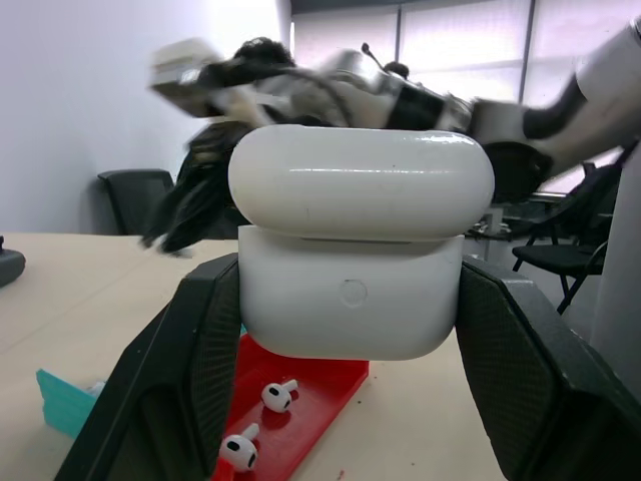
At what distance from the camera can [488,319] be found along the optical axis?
0.078 metres

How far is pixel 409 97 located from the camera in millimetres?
284

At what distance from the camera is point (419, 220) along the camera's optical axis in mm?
78

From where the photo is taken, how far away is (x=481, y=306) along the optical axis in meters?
0.081

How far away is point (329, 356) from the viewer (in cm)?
9.1

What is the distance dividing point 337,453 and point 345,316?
209mm

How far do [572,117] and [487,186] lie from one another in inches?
10.92

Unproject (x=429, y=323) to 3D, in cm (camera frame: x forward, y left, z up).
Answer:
(8.5, -2.3, -1.7)

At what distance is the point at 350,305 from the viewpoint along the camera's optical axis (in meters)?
0.085

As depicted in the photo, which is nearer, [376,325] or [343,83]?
[376,325]

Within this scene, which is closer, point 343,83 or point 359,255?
point 359,255

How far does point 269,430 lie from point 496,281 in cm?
22.7

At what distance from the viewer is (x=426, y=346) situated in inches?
3.41

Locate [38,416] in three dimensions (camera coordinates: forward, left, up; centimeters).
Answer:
(27.2, 19.6, -12.1)

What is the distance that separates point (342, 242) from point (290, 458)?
20.5cm

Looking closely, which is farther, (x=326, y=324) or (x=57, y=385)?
(x=57, y=385)

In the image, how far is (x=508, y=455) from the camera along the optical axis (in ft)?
0.225

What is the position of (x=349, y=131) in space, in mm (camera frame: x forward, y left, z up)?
(84, -6, 24)

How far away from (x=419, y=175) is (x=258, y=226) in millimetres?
35

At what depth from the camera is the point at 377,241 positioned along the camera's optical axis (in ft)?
0.279

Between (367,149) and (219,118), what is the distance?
0.166 metres
